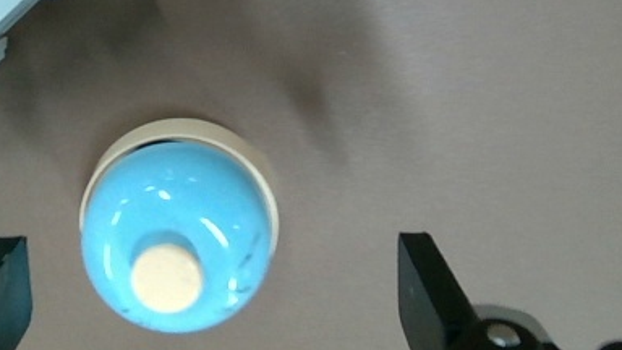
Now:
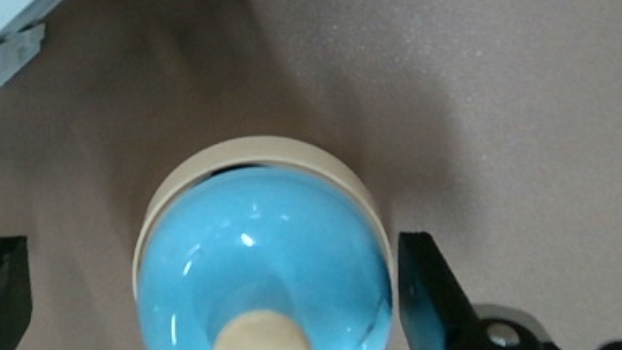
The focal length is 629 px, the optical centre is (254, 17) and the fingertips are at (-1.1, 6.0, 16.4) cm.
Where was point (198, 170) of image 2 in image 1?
[129, 145]
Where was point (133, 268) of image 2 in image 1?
[80, 216]
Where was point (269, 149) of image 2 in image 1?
[181, 129]
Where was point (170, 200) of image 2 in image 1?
[107, 167]
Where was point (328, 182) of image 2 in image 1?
[223, 152]
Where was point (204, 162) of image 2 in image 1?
[134, 138]
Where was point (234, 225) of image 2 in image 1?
[151, 185]
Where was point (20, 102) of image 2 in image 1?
out of view
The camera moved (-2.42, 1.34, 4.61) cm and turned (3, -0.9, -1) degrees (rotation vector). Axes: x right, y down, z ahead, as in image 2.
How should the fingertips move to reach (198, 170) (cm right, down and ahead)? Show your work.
Match in image 1: (129, 145)
Lens distortion: small
With the camera's turn undone = (129, 145) rotated by (-3, 0.9, 1) degrees = (135, 177)
Shift in x = 135 - 198 = -63 px
Pixels from centre = 135 - 254 = -119 px
Depth = (focal length × move right - pixels from centre × move ahead) / shift = (629 × (-2.42) - (-119) × 4.61) / (-63) = (-1522.18 - (-548.59)) / (-63) = -973.59 / (-63) = 15.5 cm
Right of the camera = (x - centre x) × depth / focal length = (198 - 254) × 15.5 / 629 = -1.4 cm
Down from the camera = (y - centre y) × depth / focal length = (170 - 17) × 15.5 / 629 = 3.8 cm
Offset = (right, down, depth) - fingertips = (-1.4, 3.8, 15.5) - (-1.1, 6.0, 16.4) = (-0.3, -2.2, -0.9) cm
Between the fingers? no
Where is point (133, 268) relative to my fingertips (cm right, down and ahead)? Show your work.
Match in image 1: (80, 216)
Lens distortion: small
With the camera's turn undone = (80, 216) rotated by (-3, 0.9, 1) degrees = (84, 249)
Shift in x = 84 - 133 = -49 px
Pixels from centre = 84 - 254 = -170 px
Depth = (focal length × move right - pixels from centre × move ahead) / shift = (629 × (-2.42) - (-170) × 4.61) / (-49) = (-1522.18 - (-783.7)) / (-49) = -738.48 / (-49) = 15.1 cm
Right of the camera = (x - centre x) × depth / focal length = (133 - 254) × 15.1 / 629 = -2.9 cm
Down from the camera = (y - centre y) × depth / focal length = (268 - 17) × 15.1 / 629 = 6.0 cm
Offset = (right, down, depth) - fingertips = (-2.9, 6.0, 15.1) - (-1.1, 6.0, 16.4) = (-1.8, 0.0, -1.3) cm
Between the fingers? yes
